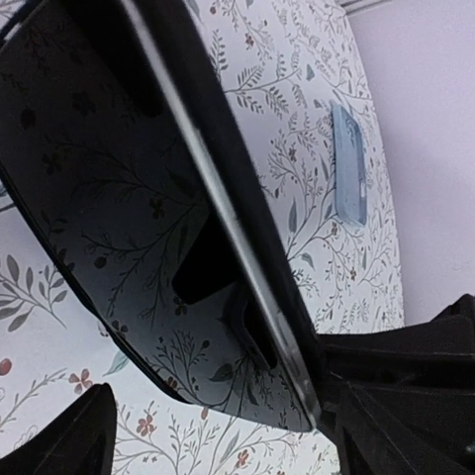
[request] how much left or right till im lined up with the phone at pixel x=105, y=124
[reply] Roughly 2.3 centimeters to the left.
